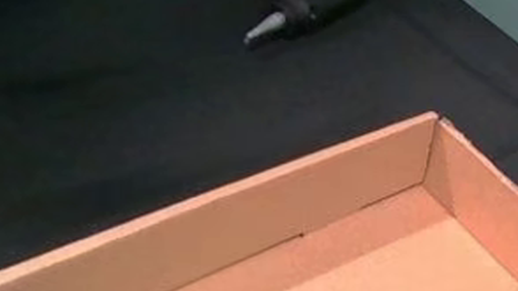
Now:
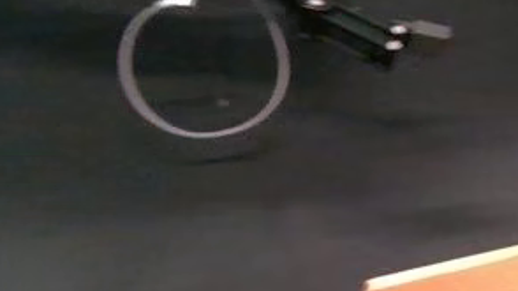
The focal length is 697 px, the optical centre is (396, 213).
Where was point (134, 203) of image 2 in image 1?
out of view
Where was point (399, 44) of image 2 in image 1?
out of view
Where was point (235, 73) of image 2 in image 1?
out of view
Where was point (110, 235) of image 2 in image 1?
out of view
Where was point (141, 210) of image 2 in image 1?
out of view
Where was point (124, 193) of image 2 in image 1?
out of view
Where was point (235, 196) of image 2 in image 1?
out of view
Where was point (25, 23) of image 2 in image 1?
out of view
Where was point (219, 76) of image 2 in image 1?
out of view
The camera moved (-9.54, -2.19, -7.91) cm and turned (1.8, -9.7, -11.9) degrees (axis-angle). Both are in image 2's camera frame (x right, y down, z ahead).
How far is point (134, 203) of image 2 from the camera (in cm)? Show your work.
Same point in image 1: out of view, so can't triangulate
Depth ~ 35.7 cm
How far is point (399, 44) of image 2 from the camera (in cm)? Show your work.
Same point in image 1: out of view, so can't triangulate
Depth ~ 33.7 cm
